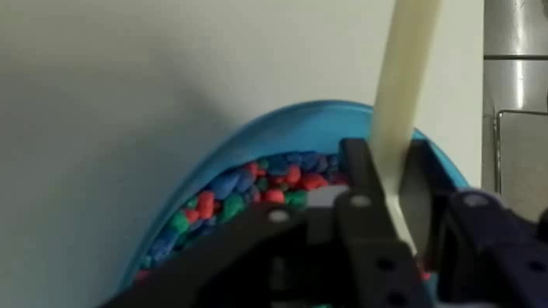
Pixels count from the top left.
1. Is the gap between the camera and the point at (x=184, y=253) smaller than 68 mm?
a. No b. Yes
a
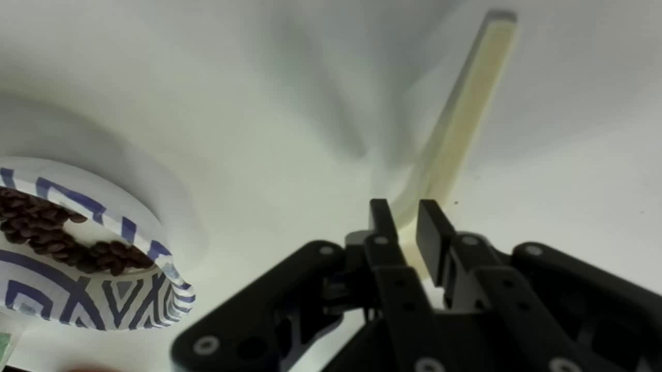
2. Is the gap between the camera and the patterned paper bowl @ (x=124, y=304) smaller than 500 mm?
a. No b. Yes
b
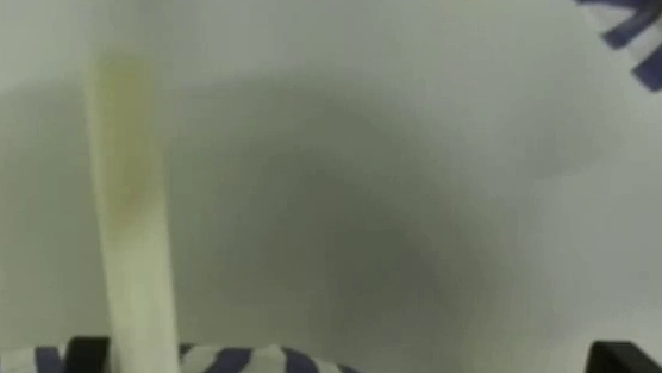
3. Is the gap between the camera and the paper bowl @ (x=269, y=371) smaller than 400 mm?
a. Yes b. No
a
